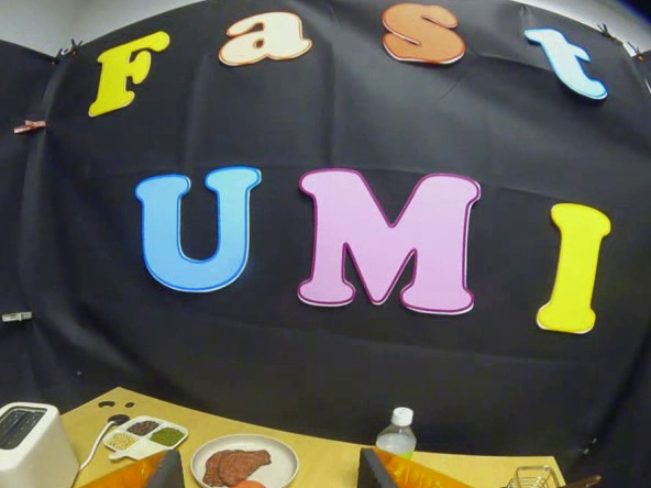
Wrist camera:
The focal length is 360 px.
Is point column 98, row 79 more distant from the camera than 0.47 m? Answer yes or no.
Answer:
Yes
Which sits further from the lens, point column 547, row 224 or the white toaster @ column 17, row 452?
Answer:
point column 547, row 224
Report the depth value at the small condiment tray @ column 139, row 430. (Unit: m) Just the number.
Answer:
0.594
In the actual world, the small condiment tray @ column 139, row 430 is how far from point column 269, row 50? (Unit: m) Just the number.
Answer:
1.069
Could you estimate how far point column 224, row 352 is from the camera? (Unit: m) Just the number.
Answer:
0.767
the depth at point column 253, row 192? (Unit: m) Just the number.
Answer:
0.759
